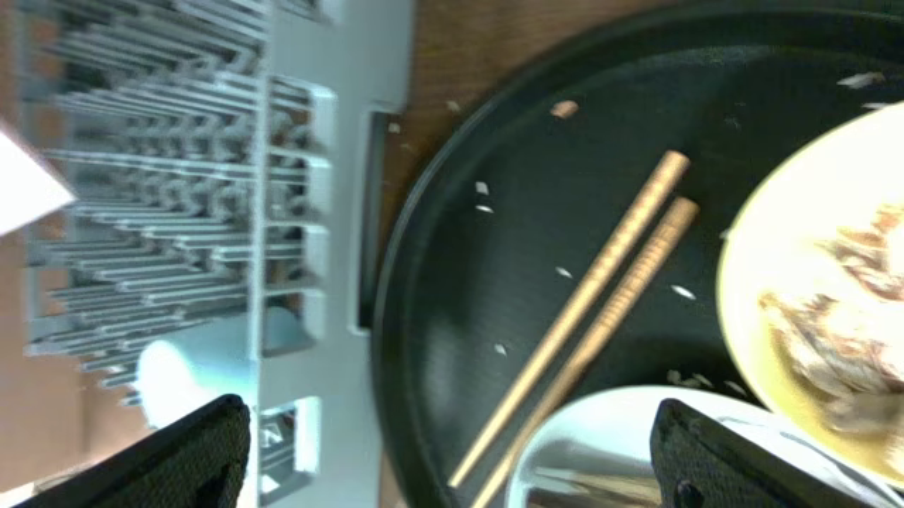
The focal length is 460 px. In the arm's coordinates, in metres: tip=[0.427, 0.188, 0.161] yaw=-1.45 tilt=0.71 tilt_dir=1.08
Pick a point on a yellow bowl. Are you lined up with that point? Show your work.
Yellow bowl: pixel (824, 191)
Where the gripper would land, going straight down: (638, 311)
Gap right in the image ≈ 0.068 m
Gap up in the image ≈ 0.054 m
Image right, in the arm's axes = (cos(yaw), sin(yaw)) = (cos(-1.45), sin(-1.45)) = (0.121, -0.993)
Image up, in the arm's axes = (-sin(yaw), cos(yaw)) = (0.993, 0.121)
Move = gap right × image right + gap up × image up = 0.068 × (0.121, -0.993) + 0.054 × (0.993, 0.121) = (0.062, -0.061) m
Goal = tip + move = (0.427, 0.188) + (0.062, -0.061) = (0.489, 0.127) m
Length of the move = √(0.062² + (-0.061)²) = 0.087 m
Lined up (within 0.02 m)? 0.087 ≥ 0.02, so no
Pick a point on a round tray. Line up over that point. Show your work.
Round tray: pixel (704, 79)
Where the gripper would land, going straight down: (638, 311)
Gap right in the image ≈ 0.026 m
Gap up in the image ≈ 0.108 m
Image right, in the arm's axes = (cos(yaw), sin(yaw)) = (cos(-1.45), sin(-1.45)) = (0.121, -0.993)
Image up, in the arm's axes = (-sin(yaw), cos(yaw)) = (0.993, 0.121)
Move = gap right × image right + gap up × image up = 0.026 × (0.121, -0.993) + 0.108 × (0.993, 0.121) = (0.110, -0.013) m
Goal = tip + move = (0.427, 0.188) + (0.110, -0.013) = (0.537, 0.175) m
Length of the move = √(0.110² + (-0.013)²) = 0.111 m
Lined up before moving (within 0.02 m)? 0.111 ≥ 0.02, so no
